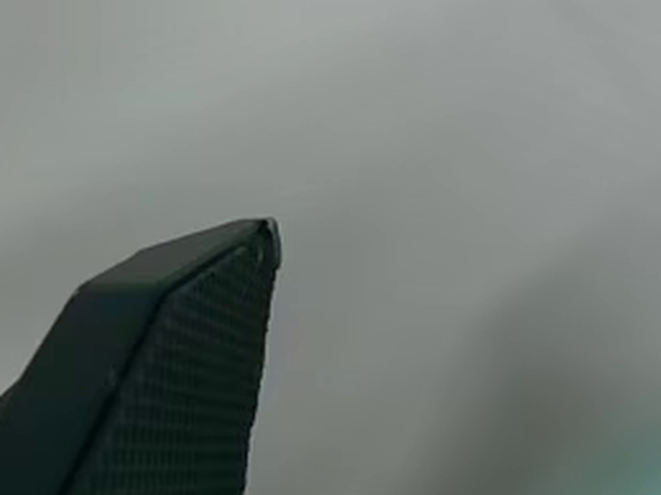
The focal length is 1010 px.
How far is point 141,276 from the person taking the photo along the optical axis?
0.084 m

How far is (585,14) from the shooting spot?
0.875 feet

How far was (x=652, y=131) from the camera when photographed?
251 millimetres

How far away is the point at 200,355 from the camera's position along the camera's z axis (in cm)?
8.5

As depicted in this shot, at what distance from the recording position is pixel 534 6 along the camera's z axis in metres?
0.261

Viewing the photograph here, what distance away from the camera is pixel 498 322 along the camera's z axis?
0.646 feet

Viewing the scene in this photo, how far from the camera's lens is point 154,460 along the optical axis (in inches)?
2.97

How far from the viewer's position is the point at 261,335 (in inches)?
4.10
